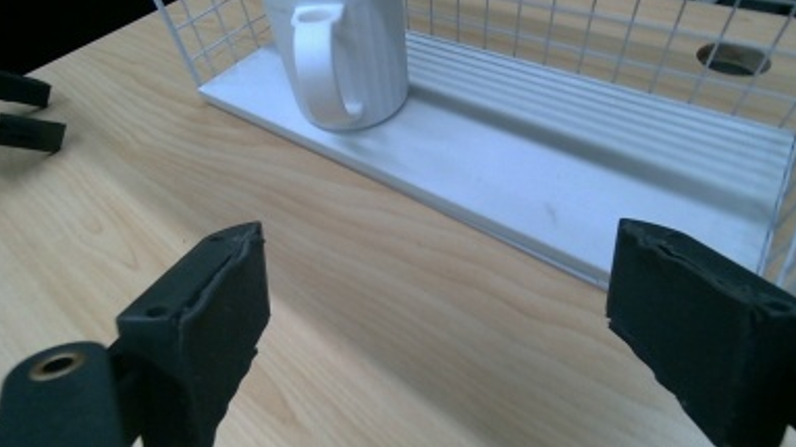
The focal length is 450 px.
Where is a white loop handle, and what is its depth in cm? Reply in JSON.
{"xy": [314, 19], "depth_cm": 23.8}
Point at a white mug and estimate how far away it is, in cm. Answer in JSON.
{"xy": [333, 1], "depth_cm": 23.7}
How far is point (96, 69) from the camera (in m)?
0.441
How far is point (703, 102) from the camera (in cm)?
31.6
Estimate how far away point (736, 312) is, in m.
0.064
